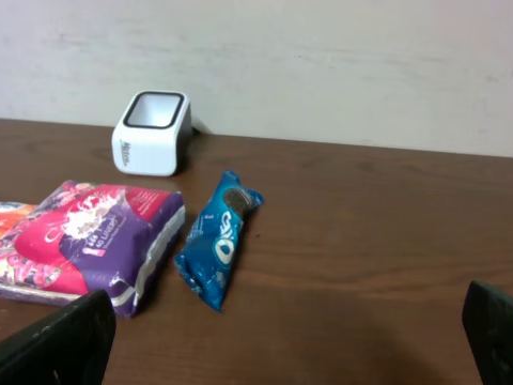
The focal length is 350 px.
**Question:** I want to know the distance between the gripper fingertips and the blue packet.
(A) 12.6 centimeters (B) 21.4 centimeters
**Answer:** B

